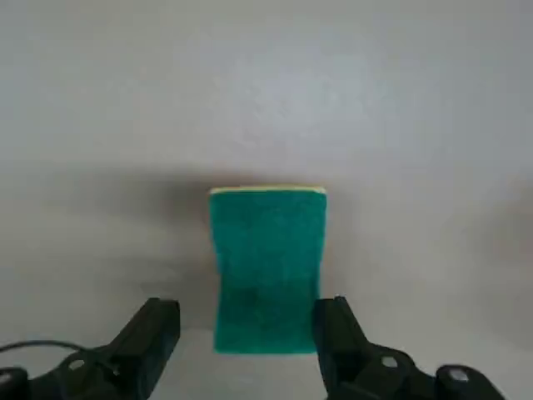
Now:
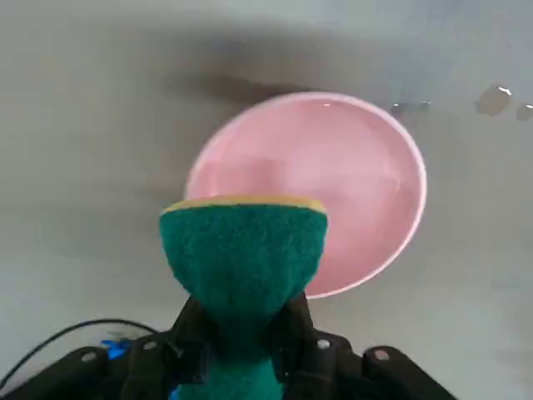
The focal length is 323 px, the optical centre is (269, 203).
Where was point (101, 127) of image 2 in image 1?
[483, 222]
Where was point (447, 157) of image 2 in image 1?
out of view
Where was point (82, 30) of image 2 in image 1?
[496, 140]
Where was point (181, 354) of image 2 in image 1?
on the gripper
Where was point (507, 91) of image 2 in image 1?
out of view
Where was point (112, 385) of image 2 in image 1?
on the gripper
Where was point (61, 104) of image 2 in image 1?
[456, 202]
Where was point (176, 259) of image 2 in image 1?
moved
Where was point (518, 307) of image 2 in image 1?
out of view
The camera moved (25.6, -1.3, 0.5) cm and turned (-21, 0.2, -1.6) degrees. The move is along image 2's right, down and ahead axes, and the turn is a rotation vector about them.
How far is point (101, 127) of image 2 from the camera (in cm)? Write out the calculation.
In image 1: (483, 222)
Lens distortion: small
Corrected for the turn = (483, 222) rotated by (21, -0.2, 1.6) degrees = (492, 107)
Disparity in x = 492 - 101 = 391 px
Pixels from centre = 492 - 269 = 223 px
Depth = (focal length · move right - pixels from centre · move ahead) / disparity = (323 · 25.6 - 223 · 0.5) / 391 = (8268.8 - 111.5) / 391 = 8157.3 / 391 = 20.9 cm
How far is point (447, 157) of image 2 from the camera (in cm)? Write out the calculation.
In image 1: out of view, so can't triangulate
Estimated depth ≈ 22.5 cm
